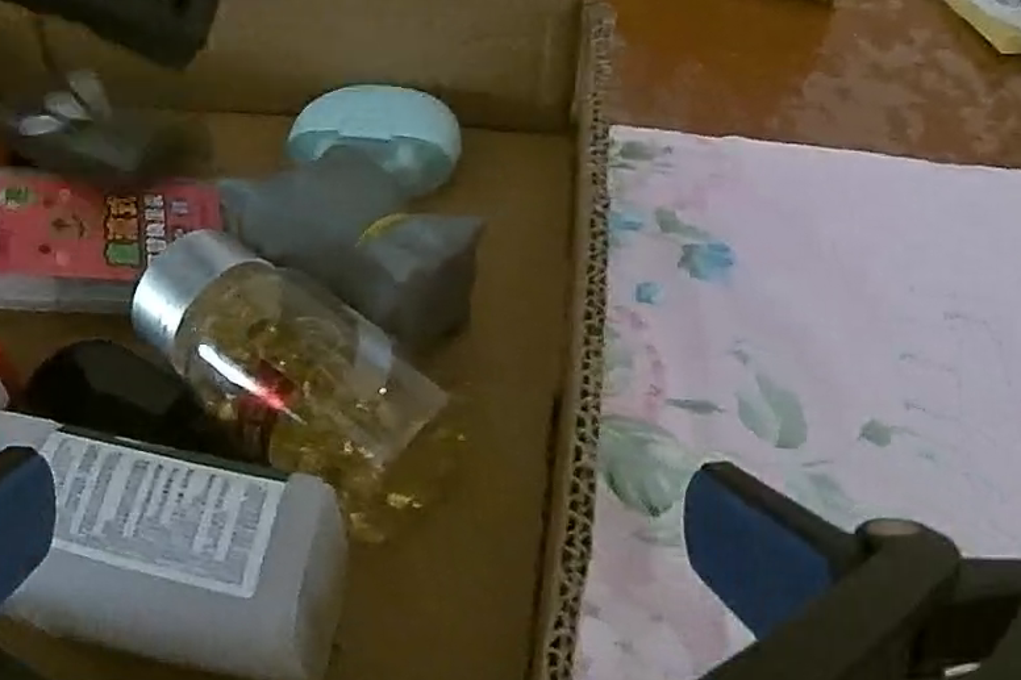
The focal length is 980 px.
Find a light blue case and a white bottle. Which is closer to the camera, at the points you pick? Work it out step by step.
Light blue case: at (374, 130), depth ≈ 32.7 cm
White bottle: at (182, 543), depth ≈ 18.7 cm
Compare the depths: 18.7 < 32.7
Closer: white bottle
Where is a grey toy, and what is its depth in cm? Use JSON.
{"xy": [367, 241], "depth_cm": 26.8}
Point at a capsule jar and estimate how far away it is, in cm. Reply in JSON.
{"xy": [288, 354], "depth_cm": 24.0}
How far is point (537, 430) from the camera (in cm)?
26.7
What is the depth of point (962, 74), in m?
0.393
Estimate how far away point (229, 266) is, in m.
0.259
